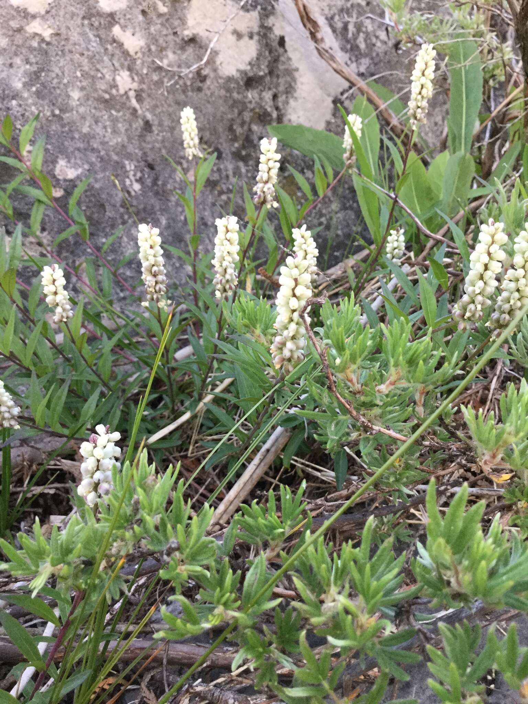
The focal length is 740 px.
Input: Of the broad green leaf at (464, 93) and the reddish plant stem at (388, 227), which has the smaller depth?
[A] the broad green leaf
[B] the reddish plant stem
Output: B
Input: How much depth separates the spot at (292, 300) from the spot at (17, 63)?
[A] 1.2 inches
[B] 5.7 inches
[C] 2.7 inches
Output: B
Input: Can you tell how far the pale dried stick at (251, 474) is from the camera?
[A] 11.2 inches
[B] 18.6 inches
[C] 30.8 inches
Output: A
Input: Tell me how far into the scene the spot at (150, 128) sits, measured from the camera.
[A] 9.1 inches
[B] 15.7 inches
Output: B
Input: I'm checking: the spot at (131, 142) further than 30 inches from the camera?
[A] No
[B] Yes
Output: A
